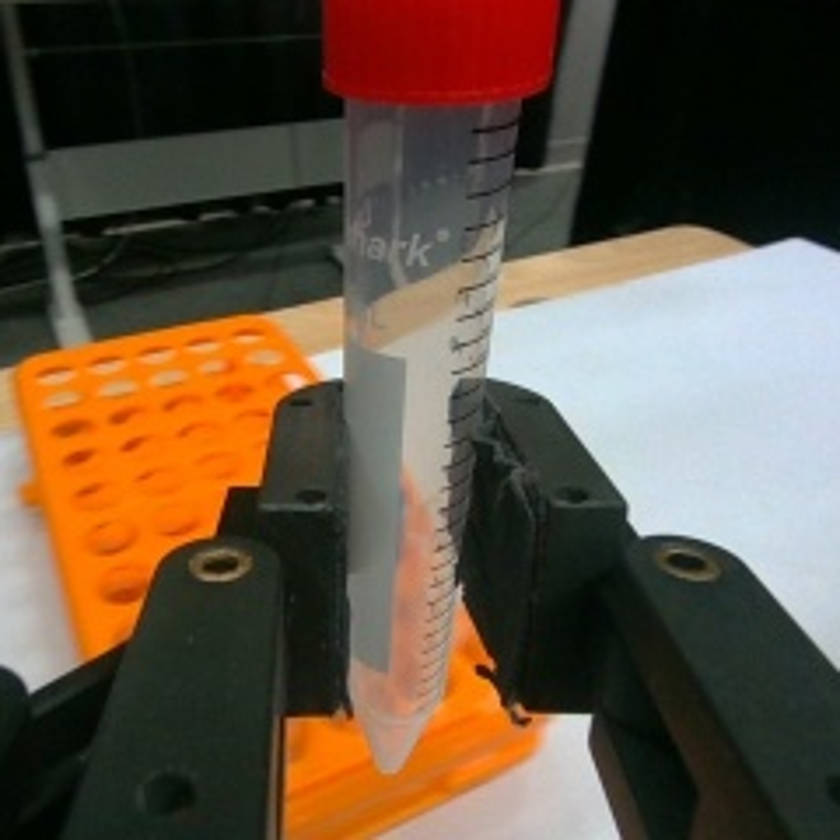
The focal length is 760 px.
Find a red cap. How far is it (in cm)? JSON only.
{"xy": [414, 50], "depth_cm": 6.1}
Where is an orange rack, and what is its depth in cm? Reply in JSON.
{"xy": [148, 407], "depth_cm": 31.7}
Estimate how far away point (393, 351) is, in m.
0.07
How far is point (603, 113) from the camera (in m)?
1.44
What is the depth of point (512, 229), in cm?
227.6
